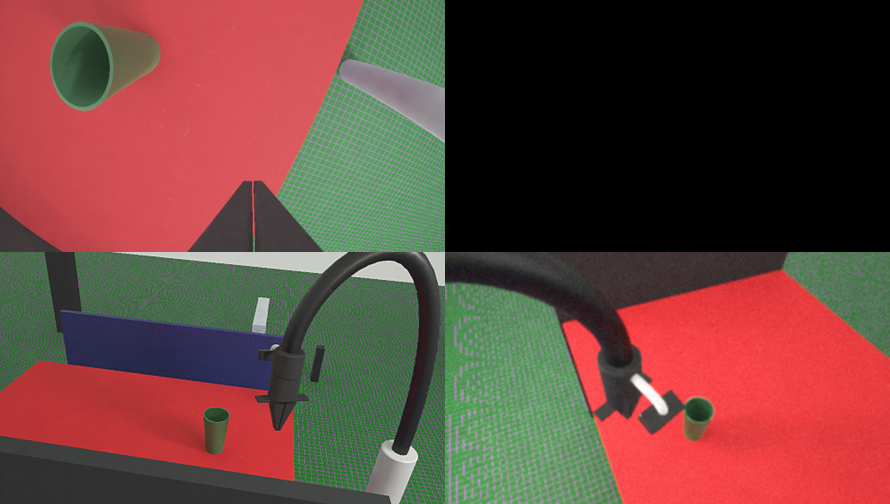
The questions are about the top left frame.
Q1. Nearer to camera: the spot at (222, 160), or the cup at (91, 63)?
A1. Of the spot at (222, 160) and the cup at (91, 63), the lower depth value goes to the cup at (91, 63).

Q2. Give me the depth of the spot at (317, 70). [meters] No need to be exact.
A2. The z-distance from the camera to the spot at (317, 70) is 0.23 meters.

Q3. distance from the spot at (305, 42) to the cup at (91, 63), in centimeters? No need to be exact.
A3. Measured in 3D, the distance from the spot at (305, 42) to the cup at (91, 63) is 21 centimeters.

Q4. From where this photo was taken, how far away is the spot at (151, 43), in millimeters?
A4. The distance between the lens and the spot at (151, 43) is 219 millimeters.

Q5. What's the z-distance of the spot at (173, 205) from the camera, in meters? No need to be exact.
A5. Measured from the camera, the spot at (173, 205) is 0.32 meters away.

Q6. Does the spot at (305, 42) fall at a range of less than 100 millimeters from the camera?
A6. no

